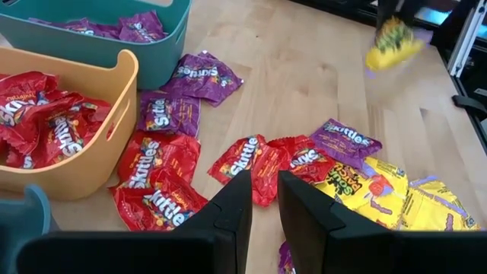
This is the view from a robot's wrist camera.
- To stop the purple candy packet seen at (348, 147) from being pushed sideways into the red candy packet seen at (156, 208), which side of the purple candy packet seen at (348, 147) should a stopper go on, left or right, as the camera sees it?
= left
- From the middle of the image, which direction, right or left, should a sideways sweep go so that it reaches the border having never met the purple candy packet seen at (348, 147)?
= left
- To place a caption next to the red candy packet seen at (156, 208) outside the gap between the red candy packet seen at (156, 208) and the gripper, should it sit to the left or right of the red candy packet seen at (156, 208)?
= left
